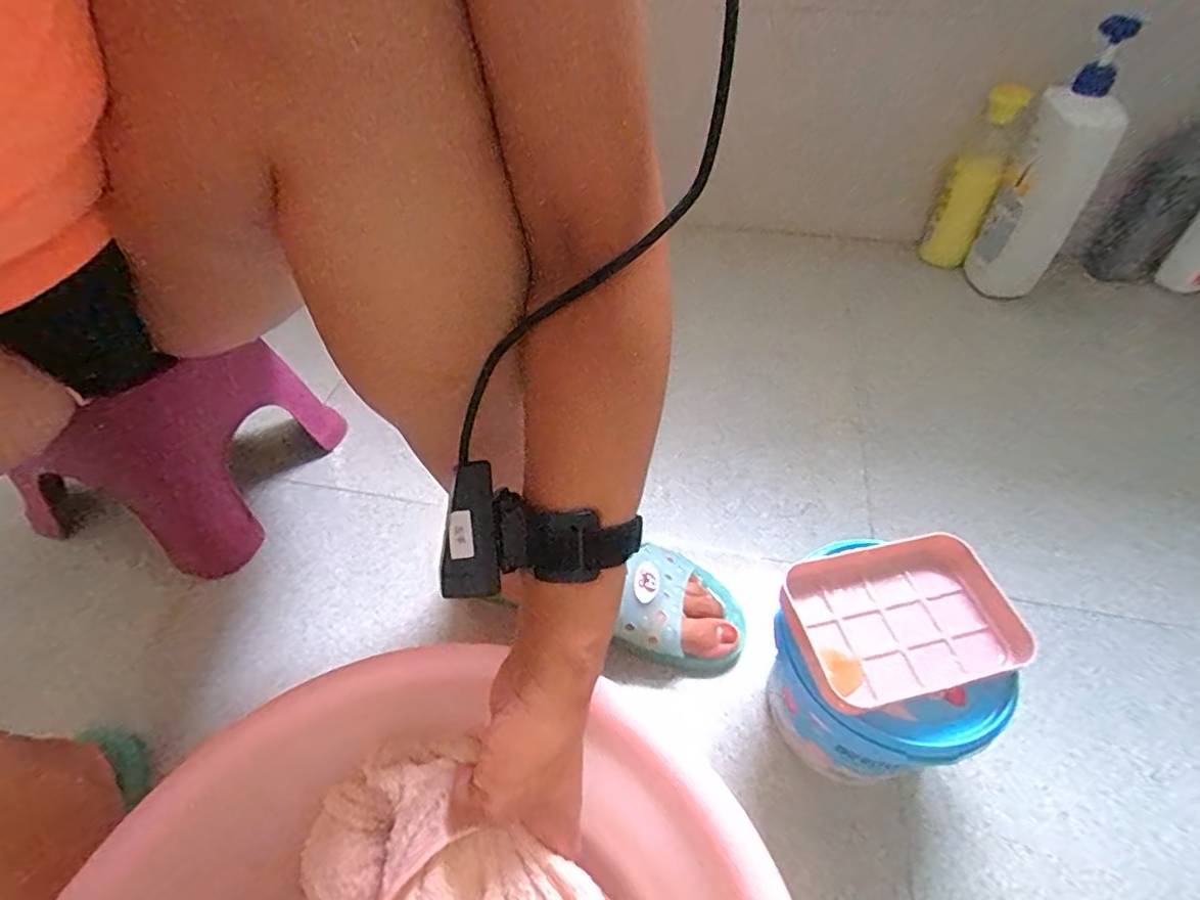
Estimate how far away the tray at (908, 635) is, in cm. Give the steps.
Endpoints: (798, 645), (1003, 592)
Real size ≈ 12.6 cm
Size in the image = √((1003 - 798)² + (645 - 592)²) = 212 px
Focal length ≈ 600 px
Depth = focal length · real size / size in the image = 600 · 12.6 / 212 = 35.7 cm
